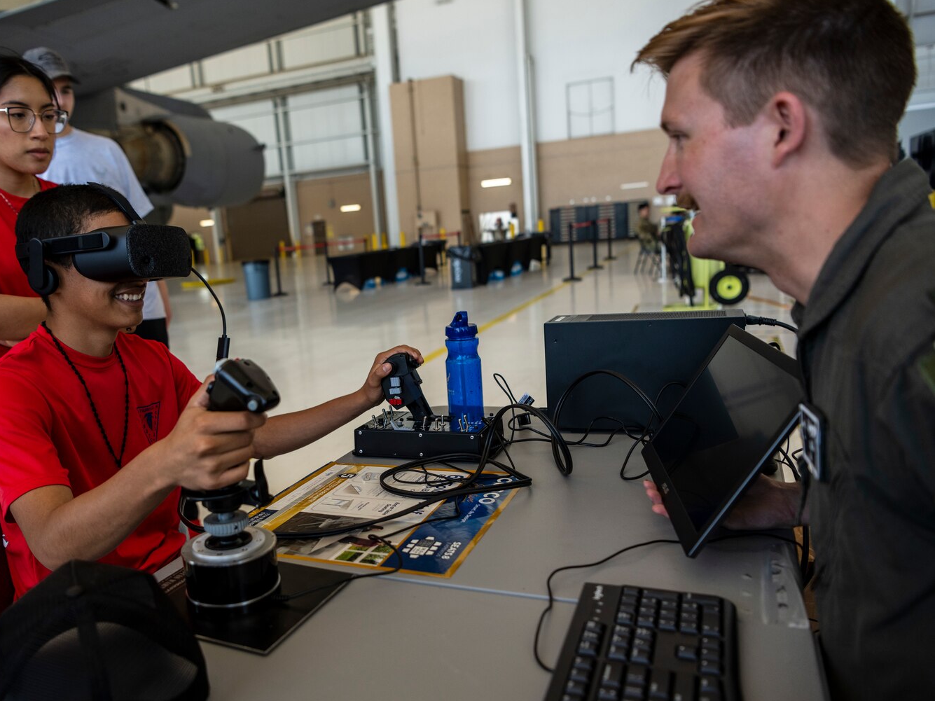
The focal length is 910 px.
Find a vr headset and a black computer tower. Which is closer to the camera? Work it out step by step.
Vr headset: pixel (111, 251), depth ≈ 142.3 cm
Black computer tower: pixel (629, 357), depth ≈ 187.7 cm
Comparison: 142.3 < 187.7
Closer: vr headset
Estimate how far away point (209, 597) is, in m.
1.206
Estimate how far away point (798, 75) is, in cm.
108.9
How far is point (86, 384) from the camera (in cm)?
162.7
